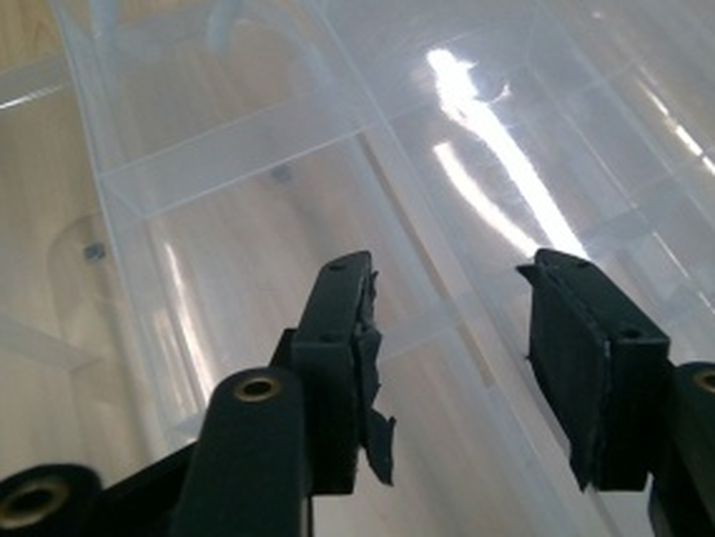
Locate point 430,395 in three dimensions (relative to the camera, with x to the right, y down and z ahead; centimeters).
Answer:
(3.8, 6.5, 28.1)

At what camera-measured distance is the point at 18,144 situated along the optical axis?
0.384 m

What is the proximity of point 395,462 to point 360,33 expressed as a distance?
0.291 meters

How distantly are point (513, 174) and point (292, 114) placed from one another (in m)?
0.150

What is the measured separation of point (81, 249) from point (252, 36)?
0.190 metres

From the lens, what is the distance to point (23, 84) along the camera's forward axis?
28.2cm

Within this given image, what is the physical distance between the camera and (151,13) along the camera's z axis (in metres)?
0.424

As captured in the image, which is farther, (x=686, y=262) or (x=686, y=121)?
(x=686, y=121)

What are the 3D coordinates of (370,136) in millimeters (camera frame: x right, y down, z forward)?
(9, -85, 351)

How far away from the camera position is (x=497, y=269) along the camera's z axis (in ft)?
0.993

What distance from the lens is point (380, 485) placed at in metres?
0.267

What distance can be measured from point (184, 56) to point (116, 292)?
182 mm

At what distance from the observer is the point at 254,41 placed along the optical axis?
39.9 centimetres

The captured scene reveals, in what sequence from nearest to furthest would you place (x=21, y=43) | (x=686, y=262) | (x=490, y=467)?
(x=490, y=467)
(x=686, y=262)
(x=21, y=43)

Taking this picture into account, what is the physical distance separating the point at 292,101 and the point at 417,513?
264 mm

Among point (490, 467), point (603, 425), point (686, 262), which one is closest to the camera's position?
point (603, 425)

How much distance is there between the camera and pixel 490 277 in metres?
0.301

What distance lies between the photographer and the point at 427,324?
295 mm

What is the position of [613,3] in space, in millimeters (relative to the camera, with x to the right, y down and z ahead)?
(184, -190, 371)

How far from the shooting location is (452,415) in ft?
0.902

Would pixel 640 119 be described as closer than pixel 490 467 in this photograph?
No

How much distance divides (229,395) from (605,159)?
0.316 metres
